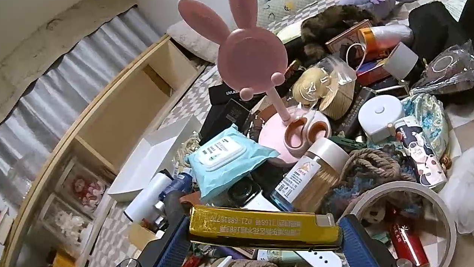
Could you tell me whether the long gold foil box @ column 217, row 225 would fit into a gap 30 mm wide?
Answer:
Yes.
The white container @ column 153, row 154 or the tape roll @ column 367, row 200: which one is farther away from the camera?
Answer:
The white container.
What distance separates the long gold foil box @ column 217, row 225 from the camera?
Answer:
10.8 cm.
